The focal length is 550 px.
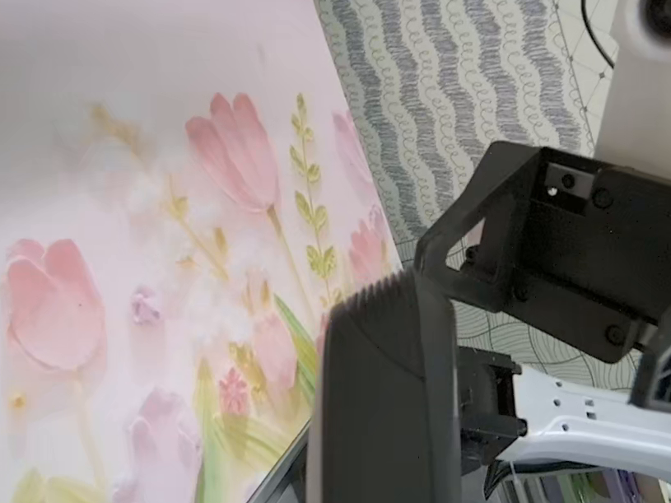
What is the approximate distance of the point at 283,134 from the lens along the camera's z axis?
54.7cm

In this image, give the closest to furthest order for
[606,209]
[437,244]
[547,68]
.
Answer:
[437,244] < [606,209] < [547,68]

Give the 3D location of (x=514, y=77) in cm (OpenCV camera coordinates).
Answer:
(22.7, -20.6, 67.5)

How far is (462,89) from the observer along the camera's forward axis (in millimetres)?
707

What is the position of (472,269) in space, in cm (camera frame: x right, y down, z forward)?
(5.9, 0.7, 22.9)

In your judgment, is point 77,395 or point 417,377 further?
point 77,395

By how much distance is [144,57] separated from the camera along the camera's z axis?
40.4cm

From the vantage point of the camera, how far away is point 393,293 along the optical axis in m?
0.110

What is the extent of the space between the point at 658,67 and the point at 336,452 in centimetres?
17.1

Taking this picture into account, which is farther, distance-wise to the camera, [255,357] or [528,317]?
[255,357]

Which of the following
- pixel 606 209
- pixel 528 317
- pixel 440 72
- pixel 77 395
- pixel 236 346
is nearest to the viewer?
pixel 606 209

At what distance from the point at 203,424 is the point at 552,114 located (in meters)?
0.533

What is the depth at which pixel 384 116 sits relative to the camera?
30.02 inches

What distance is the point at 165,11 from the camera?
1.429 ft

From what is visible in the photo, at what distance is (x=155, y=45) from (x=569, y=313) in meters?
0.343

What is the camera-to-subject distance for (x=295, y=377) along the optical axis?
0.474 m

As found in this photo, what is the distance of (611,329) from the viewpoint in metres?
0.208

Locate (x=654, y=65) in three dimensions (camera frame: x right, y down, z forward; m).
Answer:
(0.111, -0.061, 0.181)

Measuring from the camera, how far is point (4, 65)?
12.31 inches

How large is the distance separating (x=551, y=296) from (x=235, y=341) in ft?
0.855

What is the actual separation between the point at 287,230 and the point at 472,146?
0.329 metres

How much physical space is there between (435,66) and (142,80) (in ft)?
1.407

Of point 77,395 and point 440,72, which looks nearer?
point 77,395
